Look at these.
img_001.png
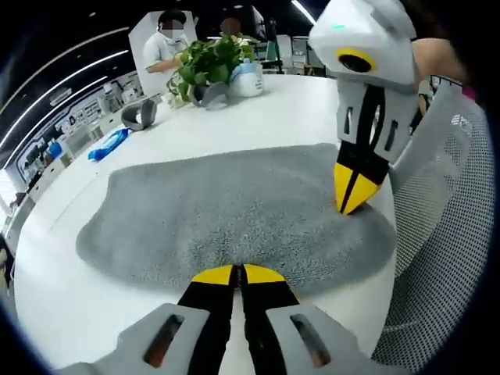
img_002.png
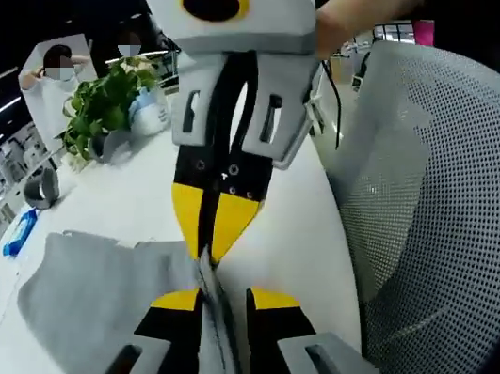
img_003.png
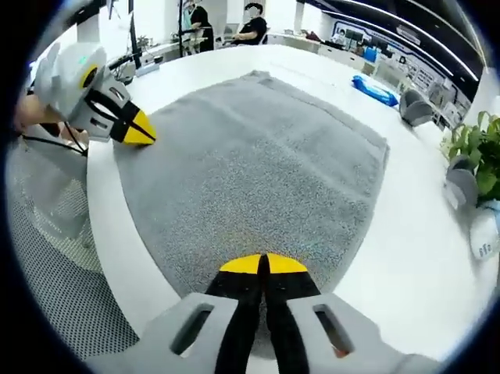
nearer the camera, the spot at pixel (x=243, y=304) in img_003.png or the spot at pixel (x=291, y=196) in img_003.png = spot at pixel (x=243, y=304) in img_003.png
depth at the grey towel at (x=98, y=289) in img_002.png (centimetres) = 15
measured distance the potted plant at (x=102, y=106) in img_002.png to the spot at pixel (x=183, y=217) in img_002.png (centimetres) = 56
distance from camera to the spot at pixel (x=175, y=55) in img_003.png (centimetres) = 154
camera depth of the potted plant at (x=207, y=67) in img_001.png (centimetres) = 45
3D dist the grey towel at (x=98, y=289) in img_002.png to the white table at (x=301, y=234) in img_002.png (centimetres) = 23
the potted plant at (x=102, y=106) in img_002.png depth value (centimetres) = 43
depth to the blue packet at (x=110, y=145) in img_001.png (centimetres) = 41
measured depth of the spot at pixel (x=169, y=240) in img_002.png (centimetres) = 21
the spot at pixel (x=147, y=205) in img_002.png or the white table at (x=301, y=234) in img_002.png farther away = spot at pixel (x=147, y=205) in img_002.png
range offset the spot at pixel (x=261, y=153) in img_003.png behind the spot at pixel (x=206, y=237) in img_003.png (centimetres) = 6
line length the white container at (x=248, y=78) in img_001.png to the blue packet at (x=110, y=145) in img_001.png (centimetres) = 55
